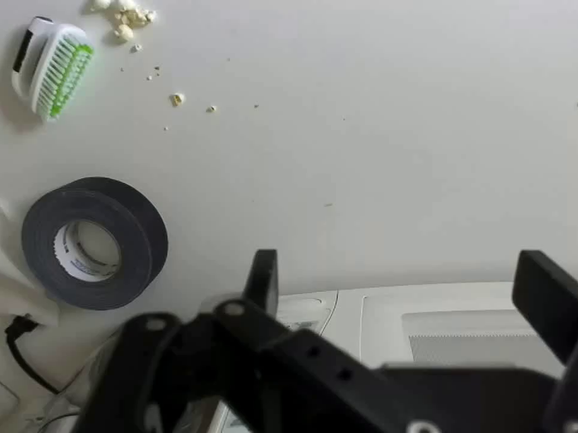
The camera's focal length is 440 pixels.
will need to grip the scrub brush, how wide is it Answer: 0.067 metres
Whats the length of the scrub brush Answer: 0.097 metres
